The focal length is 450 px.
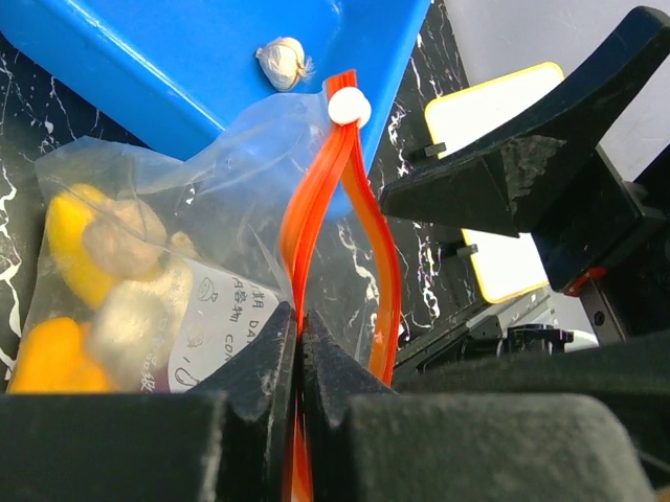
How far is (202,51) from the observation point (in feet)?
1.402

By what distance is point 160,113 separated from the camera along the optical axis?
291 millimetres

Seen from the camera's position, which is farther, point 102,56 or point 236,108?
point 236,108

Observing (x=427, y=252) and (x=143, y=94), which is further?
(x=427, y=252)

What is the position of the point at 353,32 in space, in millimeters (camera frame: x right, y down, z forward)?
(21, -255, 531)

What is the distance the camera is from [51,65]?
298 millimetres

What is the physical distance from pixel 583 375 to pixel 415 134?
1.856ft

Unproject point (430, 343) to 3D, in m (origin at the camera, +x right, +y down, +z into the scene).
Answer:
(0.123, 0.120, 0.594)

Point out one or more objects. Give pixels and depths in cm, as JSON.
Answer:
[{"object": "pale bulb", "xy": [285, 60], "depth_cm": 45.1}, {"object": "red-orange zipper", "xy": [304, 225], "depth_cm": 12.8}]

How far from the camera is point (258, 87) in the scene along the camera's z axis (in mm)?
466

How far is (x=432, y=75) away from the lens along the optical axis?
2.313 feet

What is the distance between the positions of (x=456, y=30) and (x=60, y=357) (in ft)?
2.551

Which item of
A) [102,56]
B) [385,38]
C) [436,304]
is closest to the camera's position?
[102,56]

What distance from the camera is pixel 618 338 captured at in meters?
0.176

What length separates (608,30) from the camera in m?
0.668

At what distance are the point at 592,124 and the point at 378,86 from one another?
0.880 ft

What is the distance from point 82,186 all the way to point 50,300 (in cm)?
8.0

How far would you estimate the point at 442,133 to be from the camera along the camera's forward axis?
627 mm
